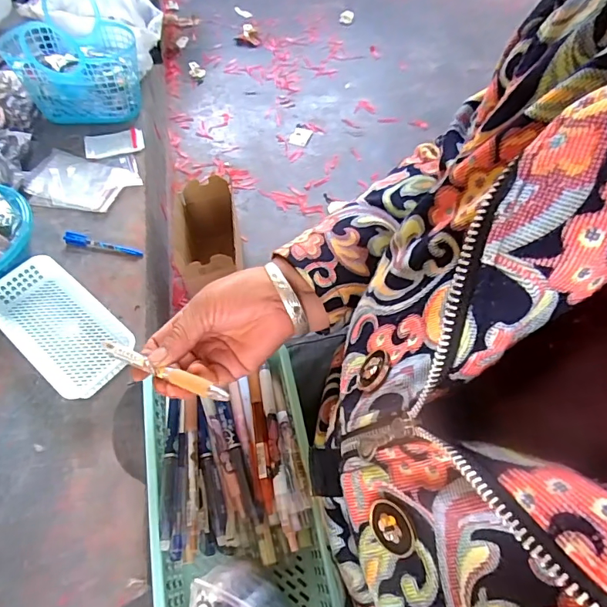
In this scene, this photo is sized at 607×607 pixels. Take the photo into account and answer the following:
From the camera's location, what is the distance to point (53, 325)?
0.733 metres

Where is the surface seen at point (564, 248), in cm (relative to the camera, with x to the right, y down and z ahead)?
(7.7, -1.6, 13.9)

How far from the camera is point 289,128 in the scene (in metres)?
1.288

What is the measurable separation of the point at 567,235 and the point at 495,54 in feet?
5.401

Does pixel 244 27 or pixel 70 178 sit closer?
pixel 70 178

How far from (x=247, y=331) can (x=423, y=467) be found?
18.2cm

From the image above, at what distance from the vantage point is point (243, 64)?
1.457 m

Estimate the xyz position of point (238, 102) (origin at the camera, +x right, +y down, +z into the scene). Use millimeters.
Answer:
(-201, -616, 1363)

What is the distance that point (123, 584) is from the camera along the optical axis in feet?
1.829

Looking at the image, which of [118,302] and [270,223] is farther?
[270,223]

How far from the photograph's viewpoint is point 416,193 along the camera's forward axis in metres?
0.361

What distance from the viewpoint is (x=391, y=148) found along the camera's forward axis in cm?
122.2

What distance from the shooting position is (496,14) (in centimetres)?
162.7

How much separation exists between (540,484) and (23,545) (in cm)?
67.1

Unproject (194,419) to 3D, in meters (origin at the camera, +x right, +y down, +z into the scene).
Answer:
(-0.092, 0.098, 0.374)

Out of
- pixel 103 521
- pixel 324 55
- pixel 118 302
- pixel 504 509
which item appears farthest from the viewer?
pixel 324 55

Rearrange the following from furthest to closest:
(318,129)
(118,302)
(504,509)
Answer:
1. (318,129)
2. (118,302)
3. (504,509)

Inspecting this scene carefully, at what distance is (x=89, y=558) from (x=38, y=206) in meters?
0.656

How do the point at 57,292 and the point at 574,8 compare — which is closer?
the point at 574,8

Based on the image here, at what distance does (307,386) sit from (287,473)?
101 mm

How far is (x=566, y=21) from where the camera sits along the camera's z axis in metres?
0.201

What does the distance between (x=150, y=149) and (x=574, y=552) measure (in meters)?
1.067

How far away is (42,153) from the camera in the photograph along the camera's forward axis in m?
0.950
